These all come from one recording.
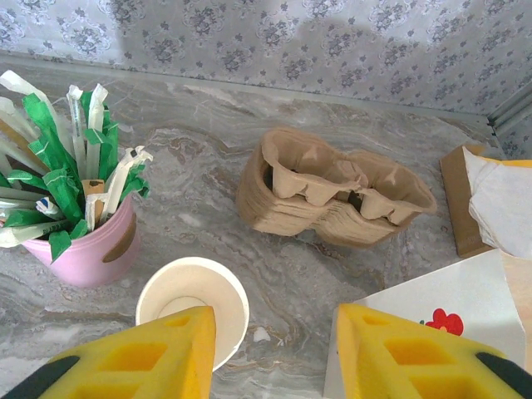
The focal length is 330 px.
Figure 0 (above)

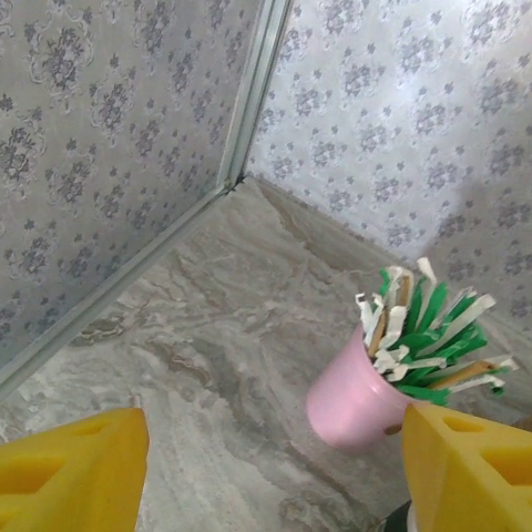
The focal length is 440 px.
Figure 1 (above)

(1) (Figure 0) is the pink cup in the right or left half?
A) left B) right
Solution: A)
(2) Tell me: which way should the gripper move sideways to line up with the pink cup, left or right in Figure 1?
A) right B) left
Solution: A)
